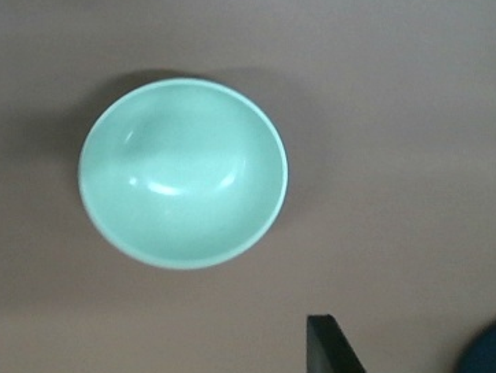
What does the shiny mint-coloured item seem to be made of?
It looks like smooth, glossy plastic.

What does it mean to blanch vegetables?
Boil briefly, then cool quickly

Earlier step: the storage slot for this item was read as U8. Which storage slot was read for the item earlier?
U8

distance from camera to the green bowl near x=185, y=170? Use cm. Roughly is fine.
About 39 cm.

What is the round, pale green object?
It is an empty bowl.

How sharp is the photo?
Slightly blurry and soft

